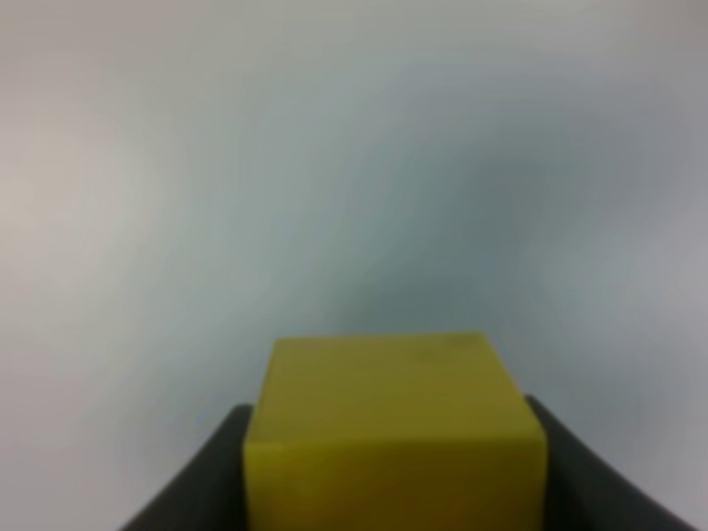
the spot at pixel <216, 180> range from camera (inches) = 7.4
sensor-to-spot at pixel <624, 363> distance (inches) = 8.7
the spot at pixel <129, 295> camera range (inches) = 7.4
